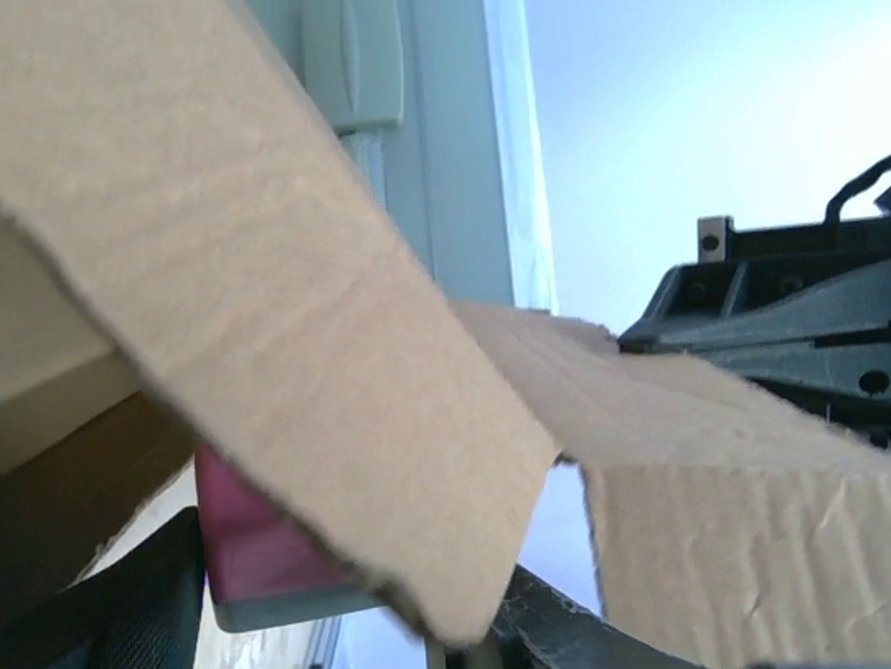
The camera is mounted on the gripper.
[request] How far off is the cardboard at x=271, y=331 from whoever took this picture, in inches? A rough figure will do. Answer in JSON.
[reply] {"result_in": 3}
